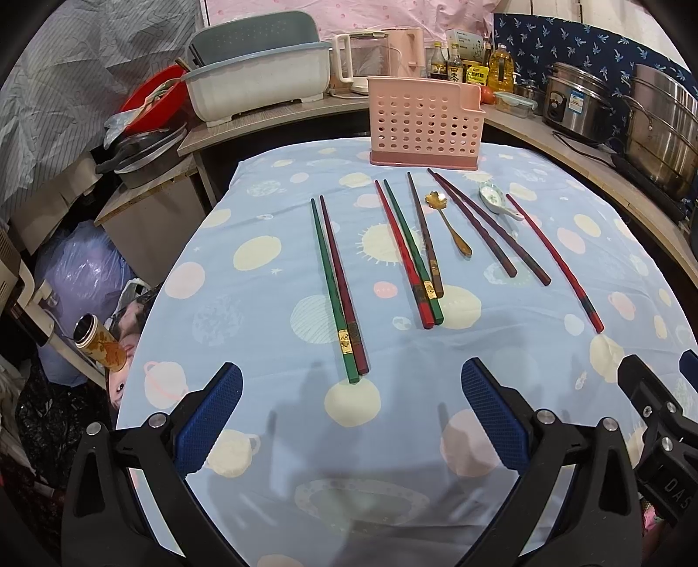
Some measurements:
From the viewpoint of this photo, point <354, 287> is two hundred twenty-six millimetres away.
Measured from the camera, the farther of point <261, 297> and point <168, 237> is point <168, 237>.
Point <166, 114> has a depth from the camera of five hundred thirty-one millimetres.
Between point <458, 170> and point <200, 350>, the more distant from the lens is point <458, 170>.
The camera sees point <371, 451> at a depth of one hundred thirty-seven millimetres.
